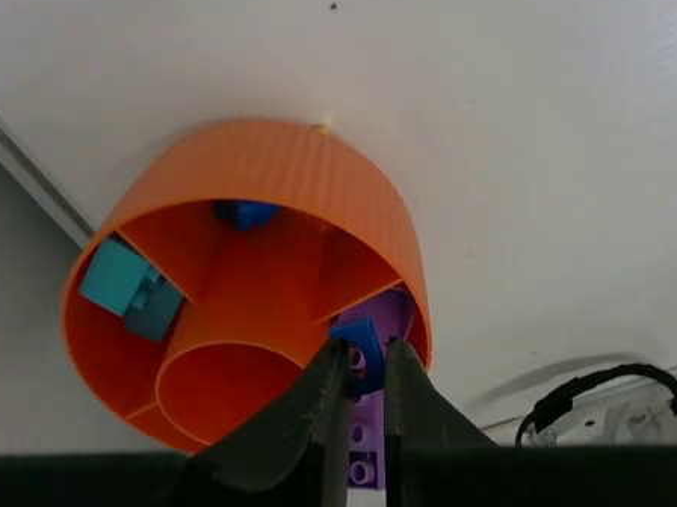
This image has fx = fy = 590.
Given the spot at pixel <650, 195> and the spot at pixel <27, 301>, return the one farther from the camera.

The spot at pixel <27, 301>

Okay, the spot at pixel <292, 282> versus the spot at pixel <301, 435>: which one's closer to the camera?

The spot at pixel <301, 435>

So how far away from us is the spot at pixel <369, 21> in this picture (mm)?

259 mm

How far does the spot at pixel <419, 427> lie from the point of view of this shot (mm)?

86 mm

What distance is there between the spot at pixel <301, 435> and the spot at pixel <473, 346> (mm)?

293 mm

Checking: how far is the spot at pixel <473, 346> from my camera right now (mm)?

362 mm

